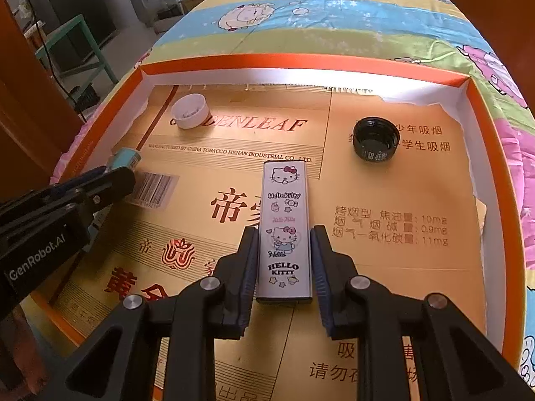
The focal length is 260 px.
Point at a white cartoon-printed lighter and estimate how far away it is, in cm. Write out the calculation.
Location: (285, 231)
Edges: (259, 230), (309, 230)
Size in pixels = 309 − 259 = 50 px
Physical size ≈ 2.4 cm
Distance from the camera = focal length × physical size / size in pixels = 260 × 2.4 / 50 = 12.5 cm
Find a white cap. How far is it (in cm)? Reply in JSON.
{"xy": [190, 111], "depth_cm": 19.1}
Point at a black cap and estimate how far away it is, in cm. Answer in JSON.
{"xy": [376, 139], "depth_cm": 16.2}
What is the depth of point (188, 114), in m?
0.190
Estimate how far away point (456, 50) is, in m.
0.225
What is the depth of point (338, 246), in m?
0.128
